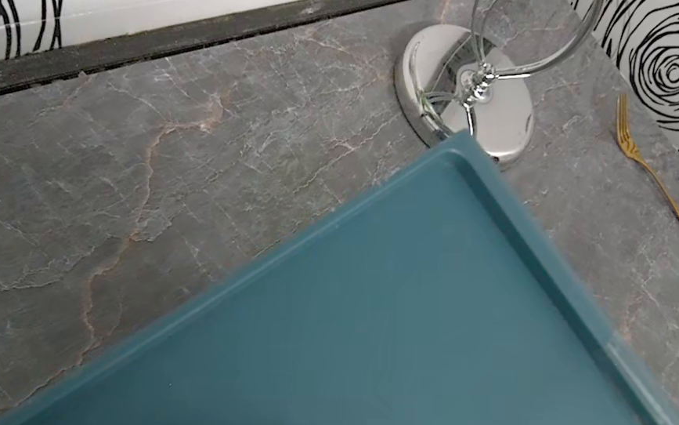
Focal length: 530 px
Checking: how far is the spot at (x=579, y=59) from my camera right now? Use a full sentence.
The camera's distance to the spot at (x=579, y=59) comes out to 62.3 centimeters.

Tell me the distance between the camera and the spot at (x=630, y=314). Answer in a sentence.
The z-distance from the camera to the spot at (x=630, y=314) is 48.0 centimeters.

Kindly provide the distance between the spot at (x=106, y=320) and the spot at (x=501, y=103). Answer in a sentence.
Between the spot at (x=106, y=320) and the spot at (x=501, y=103), the distance is 38.6 centimeters.

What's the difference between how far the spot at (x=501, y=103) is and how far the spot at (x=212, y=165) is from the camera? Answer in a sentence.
Along the optical axis, the spot at (x=501, y=103) is offset behind the spot at (x=212, y=165) by 12.9 centimeters.

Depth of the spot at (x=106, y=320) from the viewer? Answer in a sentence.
In this image, the depth of the spot at (x=106, y=320) is roughly 30.5 centimeters.

